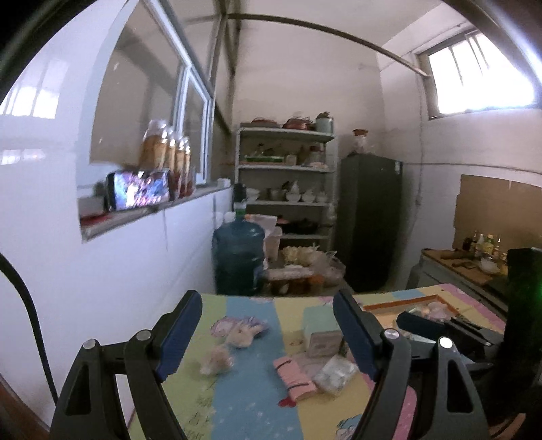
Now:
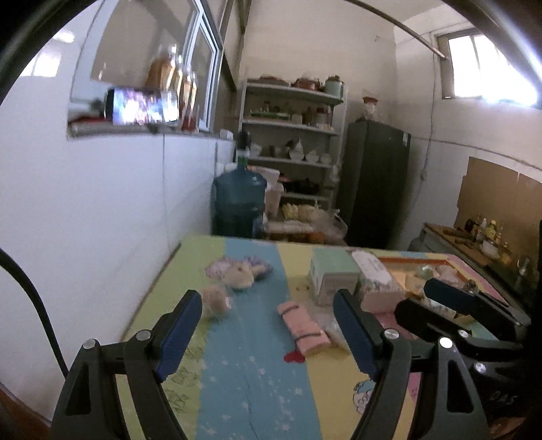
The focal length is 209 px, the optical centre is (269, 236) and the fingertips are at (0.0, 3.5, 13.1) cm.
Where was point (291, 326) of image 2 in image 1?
[285, 378]
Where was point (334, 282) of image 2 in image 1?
[320, 338]
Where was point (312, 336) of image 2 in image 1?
[302, 386]
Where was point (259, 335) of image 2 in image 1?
[258, 386]
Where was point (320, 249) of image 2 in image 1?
[311, 308]
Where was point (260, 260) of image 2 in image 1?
[258, 321]
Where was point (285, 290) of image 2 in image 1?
[281, 345]
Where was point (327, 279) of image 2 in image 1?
[314, 337]
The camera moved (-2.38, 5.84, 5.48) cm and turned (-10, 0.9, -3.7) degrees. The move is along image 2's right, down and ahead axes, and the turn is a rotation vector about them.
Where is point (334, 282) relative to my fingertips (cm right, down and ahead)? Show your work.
Same point in image 1: (320, 338)
Lens distortion: too large to triangulate
Depth by eye ~ 31.1 cm
Right of the camera ~ 10.2 cm
Down from the camera ~ 7.1 cm
From the fingertips = (right, down, depth) - fingertips = (10.2, 7.1, 31.1) - (0.0, 3.5, 13.1) = (10.2, 3.6, 18.0) cm
Would closing now pinch that exact spot? no
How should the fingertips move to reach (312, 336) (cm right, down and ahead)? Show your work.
Same point in image 1: (302, 386)
Lens distortion: noticeable, but triangulation still works here
Without the rotation = (302, 386) rotated by (10, -0.9, 3.7) degrees = (288, 338)
Shift in x = 288 - 312 = -24 px
Pixels from centre = 288 - 269 = 19 px
Depth = (focal length * move right - pixels from centre * move ahead) / shift = (209 * (-2.38) - 19 * 5.48) / (-24) = (-497.42 - 104.12) / (-24) = -601.54 / (-24) = 25.1 cm
Right of the camera ~ 5.8 cm
Down from the camera ~ 13.4 cm
From the fingertips = (right, down, depth) - fingertips = (5.8, 13.4, 25.1) - (0.0, 3.5, 13.1) = (5.8, 9.9, 12.0) cm
Would closing now pinch that exact spot? no
